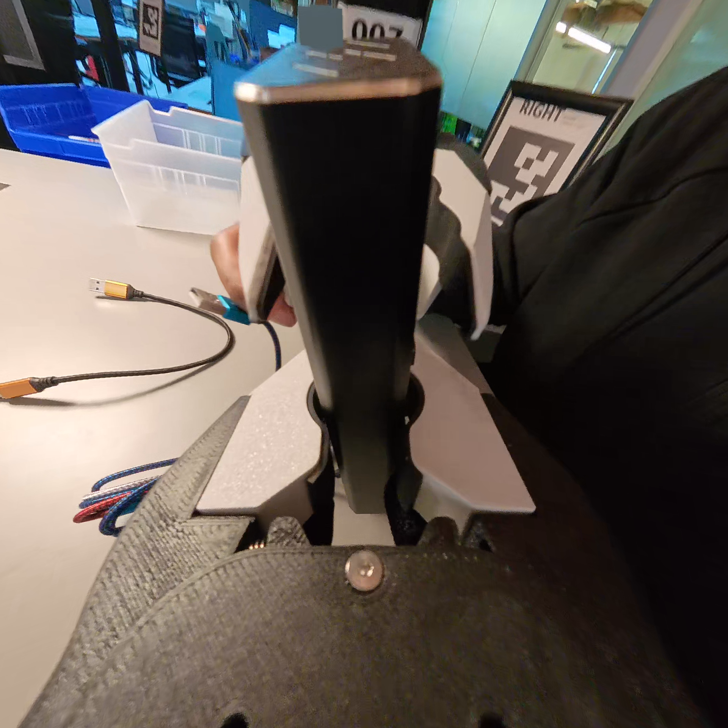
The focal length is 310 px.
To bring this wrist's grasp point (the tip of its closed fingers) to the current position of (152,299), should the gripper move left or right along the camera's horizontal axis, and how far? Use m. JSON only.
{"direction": "left", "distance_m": 0.214}

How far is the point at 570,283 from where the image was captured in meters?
0.295

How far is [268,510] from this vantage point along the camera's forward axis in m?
0.064

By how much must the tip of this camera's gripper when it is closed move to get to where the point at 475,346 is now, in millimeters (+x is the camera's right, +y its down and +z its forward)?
(169, -11, 311)

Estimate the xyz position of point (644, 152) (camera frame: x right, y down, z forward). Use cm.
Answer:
(22.9, -17.2, 25.0)

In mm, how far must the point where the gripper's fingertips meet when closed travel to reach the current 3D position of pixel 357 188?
114

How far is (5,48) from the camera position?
3.653 feet

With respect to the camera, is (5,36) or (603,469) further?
(5,36)

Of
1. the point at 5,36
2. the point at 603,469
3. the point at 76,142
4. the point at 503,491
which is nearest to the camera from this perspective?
the point at 503,491

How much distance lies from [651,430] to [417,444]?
0.219 meters

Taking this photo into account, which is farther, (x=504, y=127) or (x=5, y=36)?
(x=5, y=36)

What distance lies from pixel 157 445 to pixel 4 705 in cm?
11.9

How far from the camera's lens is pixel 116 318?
0.281 m

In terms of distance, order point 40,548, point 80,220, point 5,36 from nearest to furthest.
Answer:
point 40,548, point 80,220, point 5,36

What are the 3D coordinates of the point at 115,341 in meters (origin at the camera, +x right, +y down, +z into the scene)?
(-0.214, -0.020, 0.263)

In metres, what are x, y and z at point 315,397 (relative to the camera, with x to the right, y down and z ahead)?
(-0.015, 0.011, 0.097)

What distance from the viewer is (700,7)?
4.382ft

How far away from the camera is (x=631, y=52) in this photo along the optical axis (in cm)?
154.5

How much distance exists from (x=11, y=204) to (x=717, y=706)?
76.8 centimetres

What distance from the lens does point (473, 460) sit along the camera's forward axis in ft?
0.241

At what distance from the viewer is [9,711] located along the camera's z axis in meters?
0.123

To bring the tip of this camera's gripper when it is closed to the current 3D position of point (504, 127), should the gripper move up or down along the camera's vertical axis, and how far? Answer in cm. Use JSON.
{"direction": "up", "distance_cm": 45.9}

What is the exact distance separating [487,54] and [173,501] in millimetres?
4163

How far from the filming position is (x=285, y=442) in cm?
7.8

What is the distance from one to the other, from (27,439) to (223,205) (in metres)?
0.327

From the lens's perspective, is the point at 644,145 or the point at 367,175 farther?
the point at 644,145

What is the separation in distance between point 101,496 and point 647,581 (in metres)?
0.336
